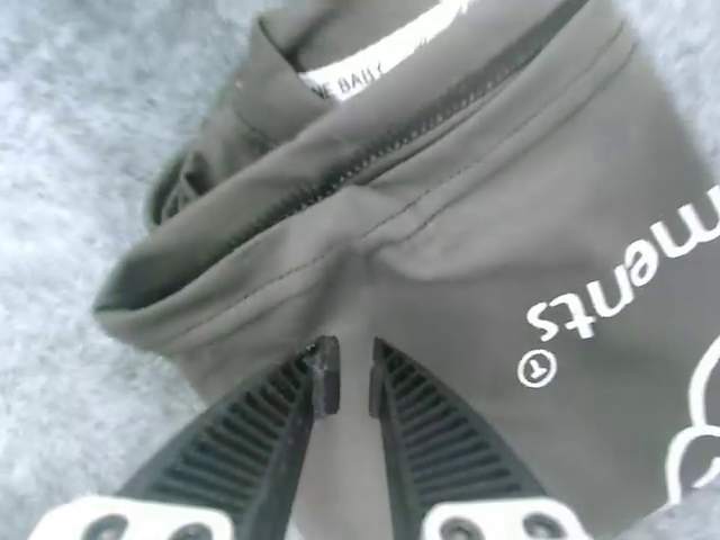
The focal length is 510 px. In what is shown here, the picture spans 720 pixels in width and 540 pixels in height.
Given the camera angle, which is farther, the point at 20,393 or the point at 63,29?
the point at 20,393

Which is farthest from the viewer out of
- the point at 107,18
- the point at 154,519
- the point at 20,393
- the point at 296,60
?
the point at 20,393

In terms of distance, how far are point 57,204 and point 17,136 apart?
21 millimetres

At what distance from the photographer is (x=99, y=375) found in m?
0.165

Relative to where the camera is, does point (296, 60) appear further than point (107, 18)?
No

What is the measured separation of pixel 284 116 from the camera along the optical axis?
120 millimetres

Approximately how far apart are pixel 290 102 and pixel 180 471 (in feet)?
0.263

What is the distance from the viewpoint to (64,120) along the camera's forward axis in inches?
5.69

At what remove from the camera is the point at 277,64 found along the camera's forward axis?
0.111m

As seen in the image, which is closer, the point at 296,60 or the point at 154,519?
the point at 154,519

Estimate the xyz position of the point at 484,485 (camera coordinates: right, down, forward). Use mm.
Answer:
(19, 35, 84)

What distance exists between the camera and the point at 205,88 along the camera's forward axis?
0.143 meters

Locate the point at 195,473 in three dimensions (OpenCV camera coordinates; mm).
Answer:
(-29, 34, 85)

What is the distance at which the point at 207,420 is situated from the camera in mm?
97

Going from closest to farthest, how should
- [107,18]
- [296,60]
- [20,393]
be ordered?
[296,60]
[107,18]
[20,393]

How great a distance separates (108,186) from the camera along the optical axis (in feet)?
0.490

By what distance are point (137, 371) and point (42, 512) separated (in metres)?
0.066

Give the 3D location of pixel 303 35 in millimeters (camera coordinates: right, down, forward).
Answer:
(-15, -51, 110)

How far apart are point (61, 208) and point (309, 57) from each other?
9.1 centimetres

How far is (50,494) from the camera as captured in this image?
174mm

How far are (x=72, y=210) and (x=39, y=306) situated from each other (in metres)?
0.033

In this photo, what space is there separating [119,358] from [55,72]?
0.086m

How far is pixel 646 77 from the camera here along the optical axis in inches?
5.39
